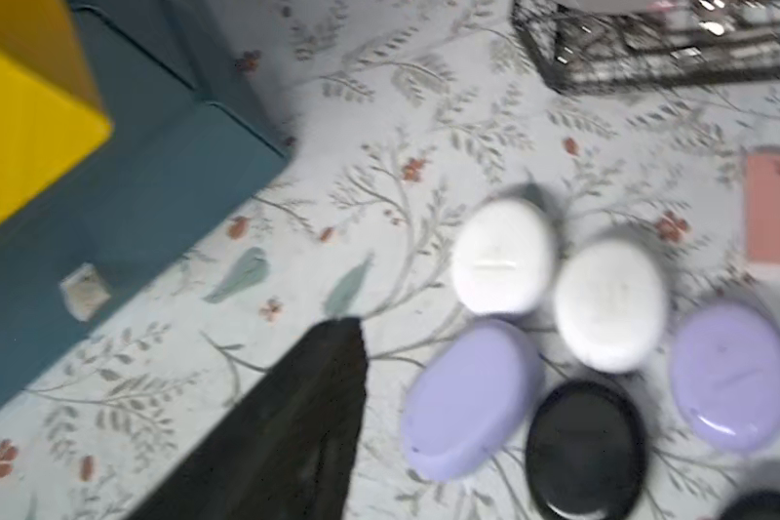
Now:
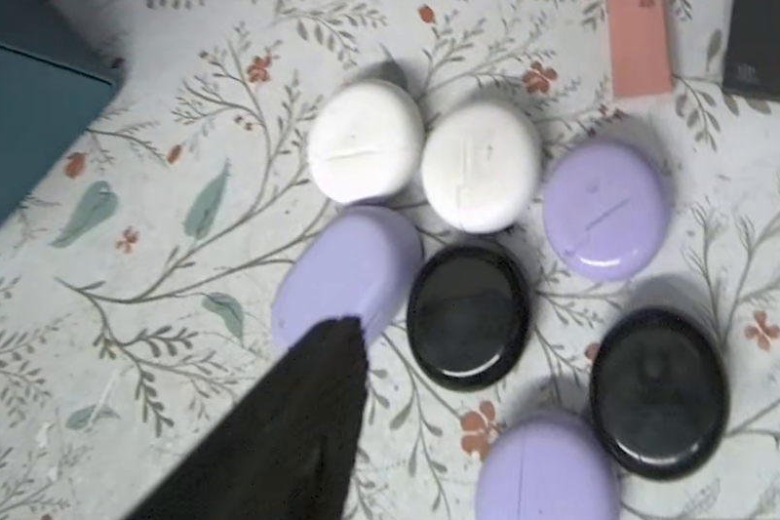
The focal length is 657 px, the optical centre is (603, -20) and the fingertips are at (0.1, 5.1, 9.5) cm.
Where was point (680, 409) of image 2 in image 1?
out of view
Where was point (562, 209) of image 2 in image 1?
[688, 364]
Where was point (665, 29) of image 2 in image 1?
out of view
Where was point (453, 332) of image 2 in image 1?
[573, 471]
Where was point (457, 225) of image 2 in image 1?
[582, 359]
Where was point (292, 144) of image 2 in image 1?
[432, 246]
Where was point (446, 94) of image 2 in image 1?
[580, 225]
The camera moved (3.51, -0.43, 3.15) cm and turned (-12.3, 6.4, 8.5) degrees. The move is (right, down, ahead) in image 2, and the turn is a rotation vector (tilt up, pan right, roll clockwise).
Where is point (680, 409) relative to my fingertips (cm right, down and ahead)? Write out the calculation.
Match in image 1: out of view, so can't triangulate
Depth by eye ≈ 22.1 cm
Right of the camera ≈ 2.6 cm
Down from the camera ≈ 13.5 cm
Offset = (right, down, depth) - fingertips = (2.6, 13.5, 22.1) - (0.1, 5.1, 9.5) = (2.5, 8.4, 12.6) cm
Is that point where the fingertips would close? no
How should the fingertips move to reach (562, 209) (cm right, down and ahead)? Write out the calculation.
Match in image 1: (688, 364)
Lens distortion: small
Without the rotation = (688, 364) rotated by (12.3, -6.4, -8.5) degrees = (650, 181)
Parallax in x = 650 - 562 = 88 px
Pixels from centre = 650 - 603 = 47 px
Depth = (focal length × move right - pixels from centre × move ahead) / parallax = (657 × 3.51 - 47 × 3.15) / 88 = (2306.07 - 148.05) / 88 = 2158.02 / 88 = 24.5 cm
Right of the camera ≈ -1.5 cm
Down from the camera ≈ 8.0 cm
Offset = (right, down, depth) - fingertips = (-1.5, 8.0, 24.5) - (0.1, 5.1, 9.5) = (-1.6, 2.9, 15.0) cm
Is that point where the fingertips would close? no
